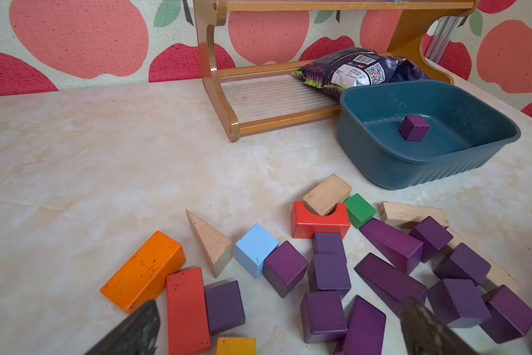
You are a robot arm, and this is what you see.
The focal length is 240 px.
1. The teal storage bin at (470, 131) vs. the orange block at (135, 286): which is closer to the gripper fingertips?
The orange block
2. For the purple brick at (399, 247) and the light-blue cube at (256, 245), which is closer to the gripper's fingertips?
The light-blue cube
